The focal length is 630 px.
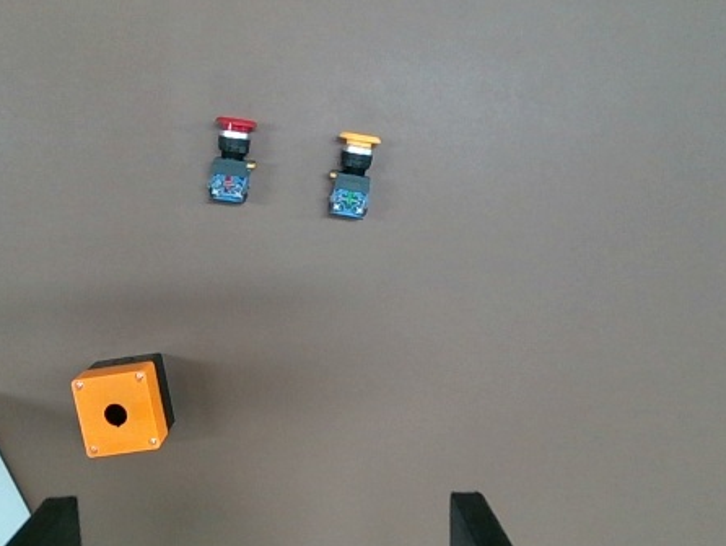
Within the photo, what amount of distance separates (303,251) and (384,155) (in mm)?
122

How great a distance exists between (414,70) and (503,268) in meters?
0.21

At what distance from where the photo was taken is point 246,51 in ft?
1.93

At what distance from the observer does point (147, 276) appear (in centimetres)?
61.7

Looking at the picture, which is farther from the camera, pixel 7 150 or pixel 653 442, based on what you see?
pixel 653 442

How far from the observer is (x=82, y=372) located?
0.63m

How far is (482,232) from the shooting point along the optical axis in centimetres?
63.0

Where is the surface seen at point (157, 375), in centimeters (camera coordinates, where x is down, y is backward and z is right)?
(10.1, -60.5, -20.3)

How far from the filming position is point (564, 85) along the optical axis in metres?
0.61

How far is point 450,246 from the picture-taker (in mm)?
631

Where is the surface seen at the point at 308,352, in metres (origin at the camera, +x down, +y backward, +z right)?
(0.081, -0.640, -0.056)

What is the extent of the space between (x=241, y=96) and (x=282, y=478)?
1.287ft

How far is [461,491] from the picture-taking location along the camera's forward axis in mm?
674

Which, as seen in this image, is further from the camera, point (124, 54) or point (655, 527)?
point (655, 527)

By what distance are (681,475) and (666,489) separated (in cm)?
2.1

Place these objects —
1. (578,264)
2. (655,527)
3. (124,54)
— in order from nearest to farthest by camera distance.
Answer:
1. (124,54)
2. (578,264)
3. (655,527)

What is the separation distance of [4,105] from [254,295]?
307 mm

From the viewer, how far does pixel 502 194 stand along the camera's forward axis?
2.052 feet

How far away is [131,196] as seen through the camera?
1.978 ft

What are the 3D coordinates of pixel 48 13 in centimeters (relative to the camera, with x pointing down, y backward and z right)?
(-24.6, -57.0, -29.8)

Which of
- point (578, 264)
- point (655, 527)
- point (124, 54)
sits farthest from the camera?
point (655, 527)

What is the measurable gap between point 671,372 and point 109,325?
0.57m

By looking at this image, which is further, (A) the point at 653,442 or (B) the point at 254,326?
(A) the point at 653,442
